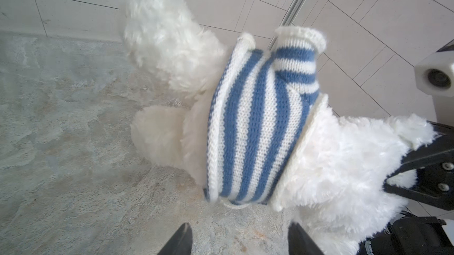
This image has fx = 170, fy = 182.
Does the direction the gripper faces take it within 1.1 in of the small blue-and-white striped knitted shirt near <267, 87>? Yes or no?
no
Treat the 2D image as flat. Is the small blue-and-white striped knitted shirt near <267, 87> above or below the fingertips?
The small blue-and-white striped knitted shirt near <267, 87> appears above the fingertips in the 2D image.
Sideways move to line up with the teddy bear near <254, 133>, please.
It comes to 1.2 cm to the right.
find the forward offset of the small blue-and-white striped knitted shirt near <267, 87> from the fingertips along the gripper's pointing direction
5.9 cm more.
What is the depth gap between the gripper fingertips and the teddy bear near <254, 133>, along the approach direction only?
Looks like 4.9 cm.
